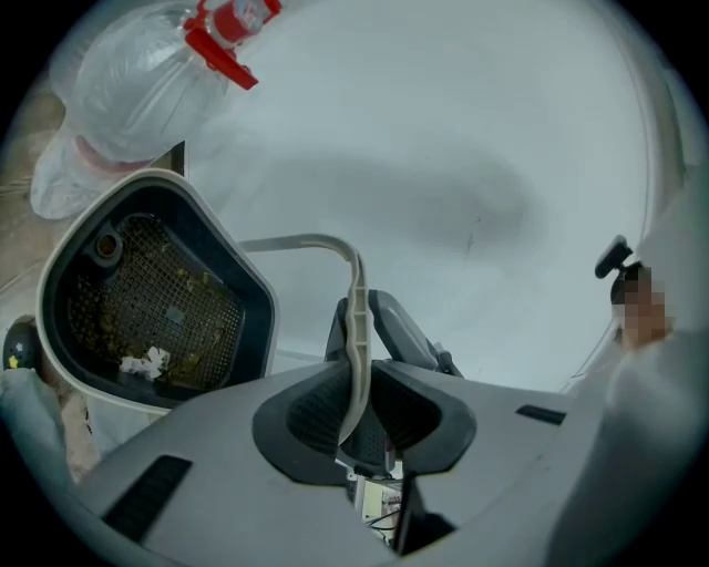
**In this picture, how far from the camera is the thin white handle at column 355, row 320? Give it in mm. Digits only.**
113

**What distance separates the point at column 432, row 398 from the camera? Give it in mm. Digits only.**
61

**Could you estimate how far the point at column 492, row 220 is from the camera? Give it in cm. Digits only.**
30.1

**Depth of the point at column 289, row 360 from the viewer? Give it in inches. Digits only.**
20.4

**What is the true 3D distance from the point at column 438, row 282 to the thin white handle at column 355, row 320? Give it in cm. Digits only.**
32.9

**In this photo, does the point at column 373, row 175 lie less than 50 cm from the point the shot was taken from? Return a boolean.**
true

